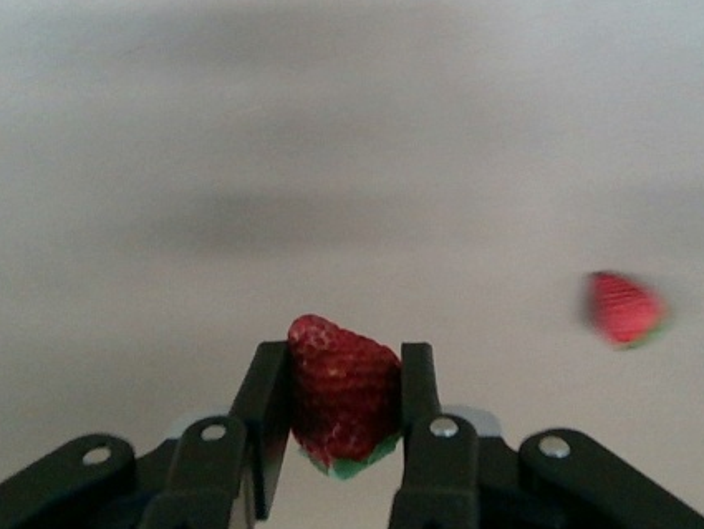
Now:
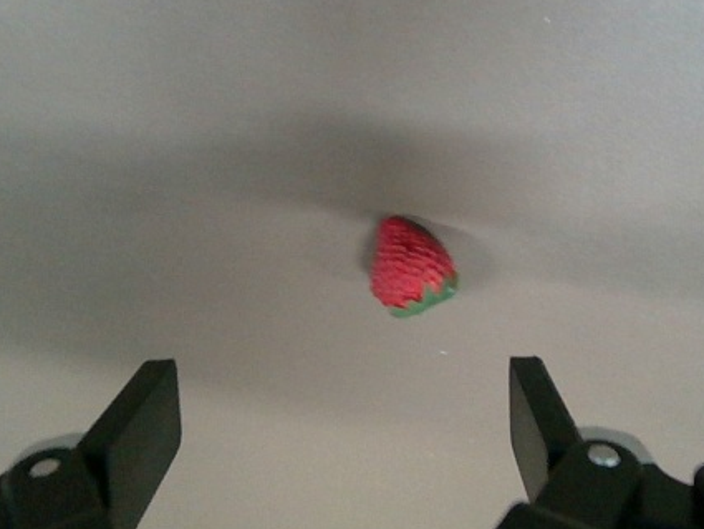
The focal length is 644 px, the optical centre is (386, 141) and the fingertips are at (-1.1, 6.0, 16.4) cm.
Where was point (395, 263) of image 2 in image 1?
[613, 308]
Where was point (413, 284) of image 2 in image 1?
[631, 322]
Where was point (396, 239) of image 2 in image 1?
[607, 290]
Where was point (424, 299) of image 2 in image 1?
[644, 333]
